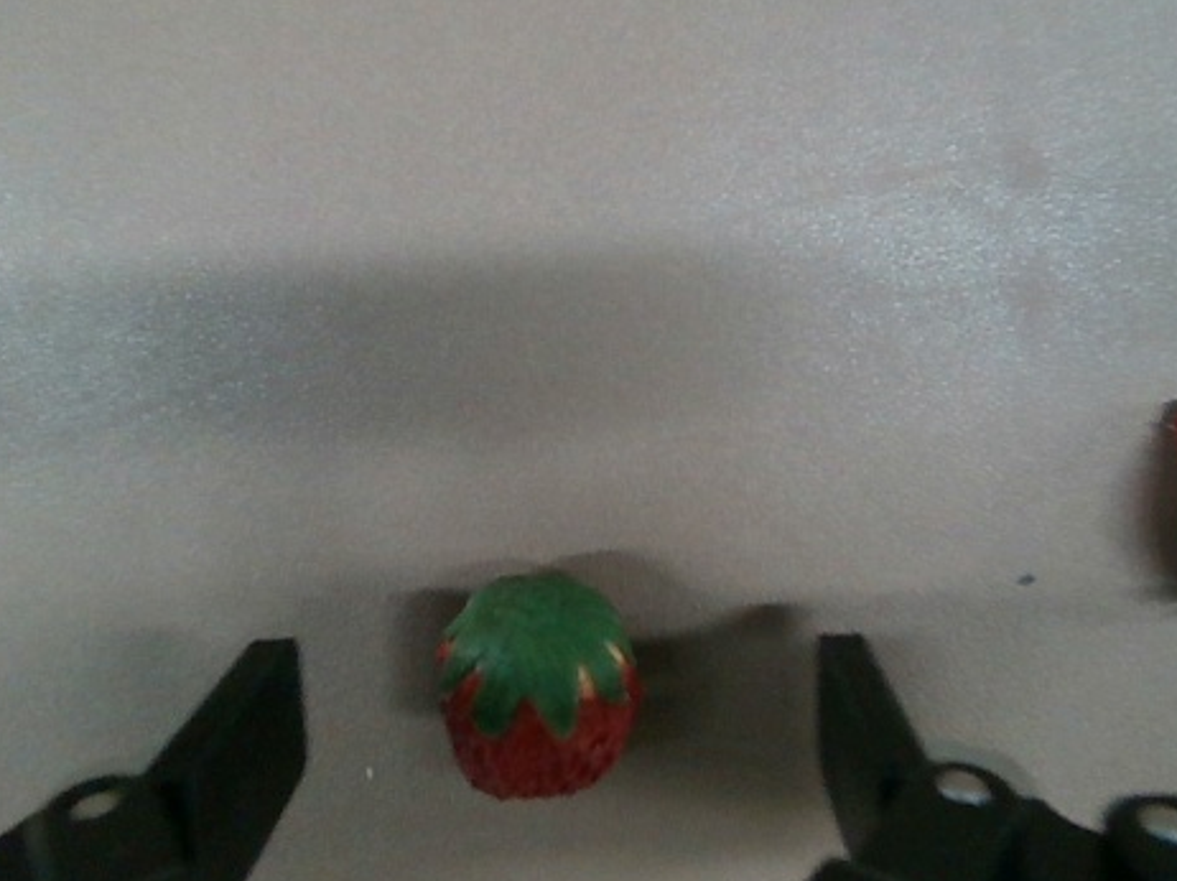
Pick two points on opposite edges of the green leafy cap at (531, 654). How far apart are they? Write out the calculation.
Actual size ≈ 2.8 cm
Opposite edges: (450, 651), (633, 658)
Apparent size = √((633 − 450)² + (658 − 651)²) = 183 px
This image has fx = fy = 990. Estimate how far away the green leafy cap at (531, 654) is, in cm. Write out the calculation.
Distance from the camera = focal length × actual size / apparent size = 990 × 2.8 / 183 = 15.1 cm
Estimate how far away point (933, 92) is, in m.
0.161
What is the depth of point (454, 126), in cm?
16.6
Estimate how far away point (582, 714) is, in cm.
14.6
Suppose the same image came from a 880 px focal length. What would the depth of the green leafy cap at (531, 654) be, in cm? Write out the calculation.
Distance from the camera = focal length × actual size / apparent size = 880 × 2.8 / 183 = 13.5 cm
